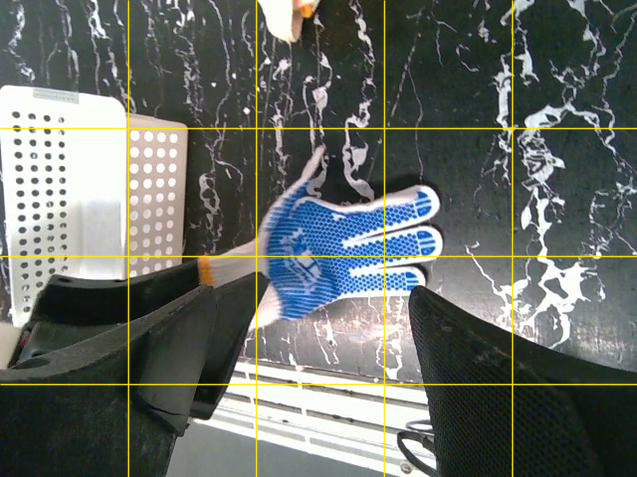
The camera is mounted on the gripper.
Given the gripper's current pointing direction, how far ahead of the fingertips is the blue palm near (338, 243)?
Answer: approx. 14.3 cm
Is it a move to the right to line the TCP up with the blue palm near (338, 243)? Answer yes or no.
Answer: yes
